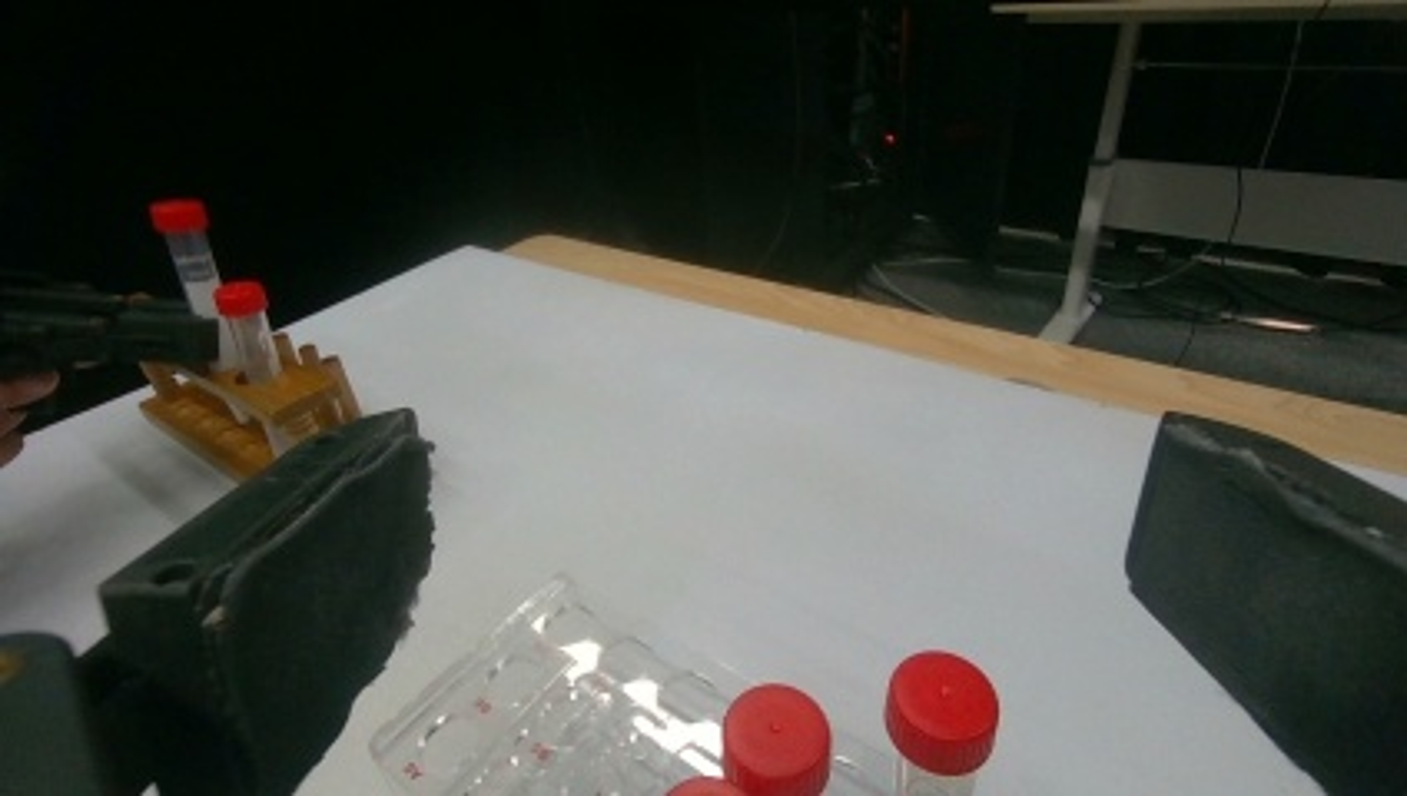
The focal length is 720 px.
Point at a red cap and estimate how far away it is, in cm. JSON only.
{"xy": [940, 704], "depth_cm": 13.8}
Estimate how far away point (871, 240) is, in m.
2.032
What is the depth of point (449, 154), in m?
1.395
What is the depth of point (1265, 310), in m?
1.663
